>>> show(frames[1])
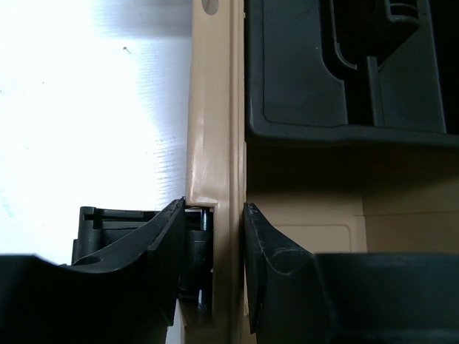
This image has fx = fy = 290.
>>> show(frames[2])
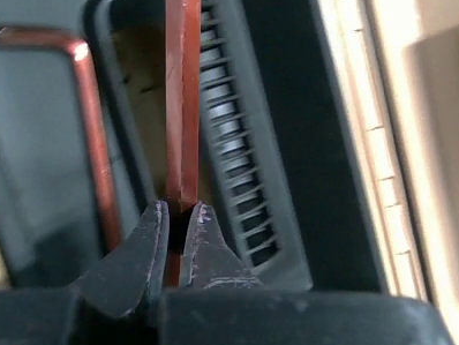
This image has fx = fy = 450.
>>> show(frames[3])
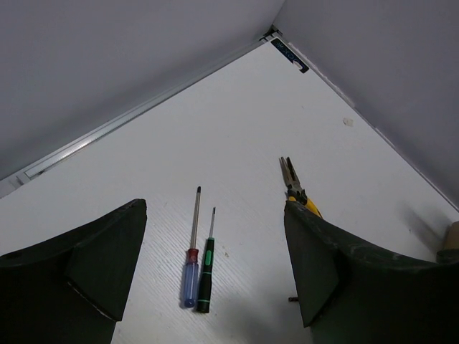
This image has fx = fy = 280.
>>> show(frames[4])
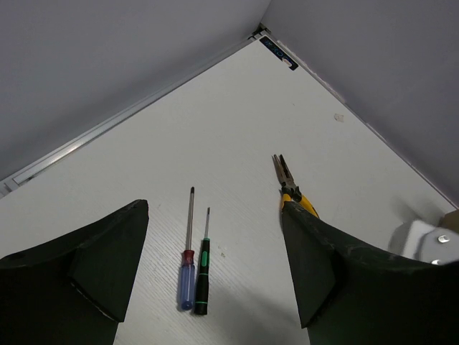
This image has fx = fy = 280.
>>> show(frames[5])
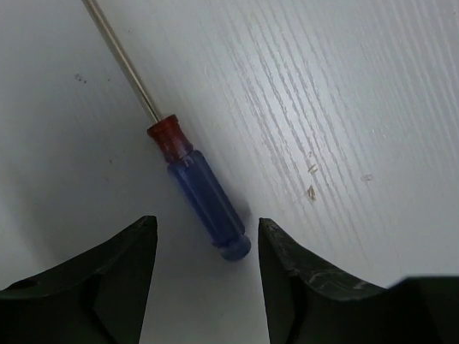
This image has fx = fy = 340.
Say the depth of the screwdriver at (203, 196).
The screwdriver at (203, 196) is at a depth of 6.0 in.
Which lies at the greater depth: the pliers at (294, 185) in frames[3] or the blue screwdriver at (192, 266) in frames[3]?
Between the pliers at (294, 185) in frames[3] and the blue screwdriver at (192, 266) in frames[3], the greater distance from the camera belongs to the pliers.
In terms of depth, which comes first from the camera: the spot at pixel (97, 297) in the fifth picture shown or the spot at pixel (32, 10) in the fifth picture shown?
When the spot at pixel (97, 297) in the fifth picture shown and the spot at pixel (32, 10) in the fifth picture shown are compared by distance to the camera, the closer is the spot at pixel (97, 297) in the fifth picture shown.
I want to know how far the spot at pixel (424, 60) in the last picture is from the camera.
Looking through the camera, the spot at pixel (424, 60) in the last picture is about 6.3 in away.
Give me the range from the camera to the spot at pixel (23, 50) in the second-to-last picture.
Looking through the camera, the spot at pixel (23, 50) in the second-to-last picture is about 10.7 in away.
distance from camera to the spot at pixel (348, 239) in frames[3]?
Measured from the camera, the spot at pixel (348, 239) in frames[3] is 3.6 in away.
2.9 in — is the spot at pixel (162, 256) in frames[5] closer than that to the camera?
No.
